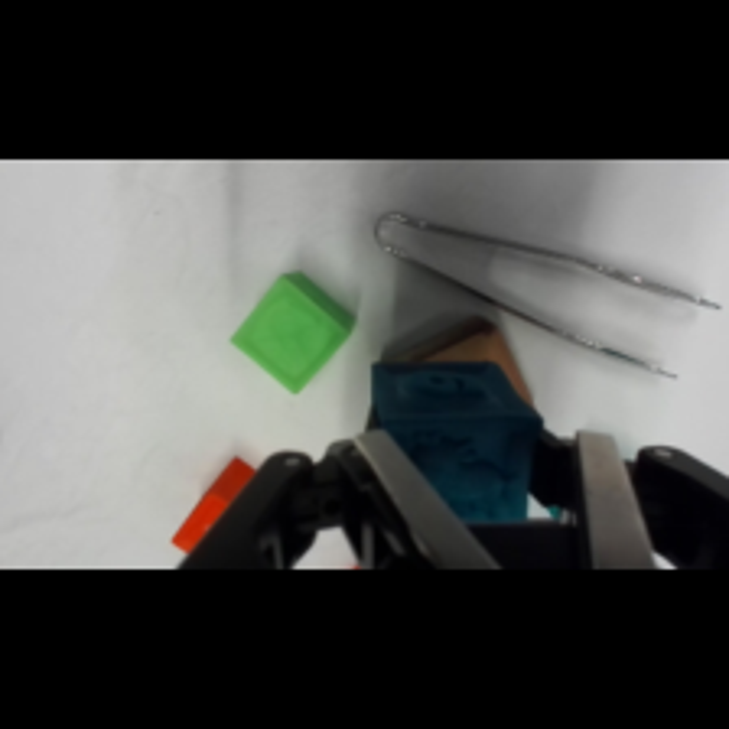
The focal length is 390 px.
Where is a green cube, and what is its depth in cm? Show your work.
Pixel: (297, 327)
Edges: (262, 304), (327, 358)
Apparent span = √((327 - 262)² + (358 - 304)²) = 85 px
Physical span ≈ 5.2 cm
Depth = focal length × physical span / apparent span = 390 × 5.2 / 85 = 23.9 cm
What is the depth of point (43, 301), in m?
0.30
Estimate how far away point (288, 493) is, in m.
0.10
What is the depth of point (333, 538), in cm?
34.1
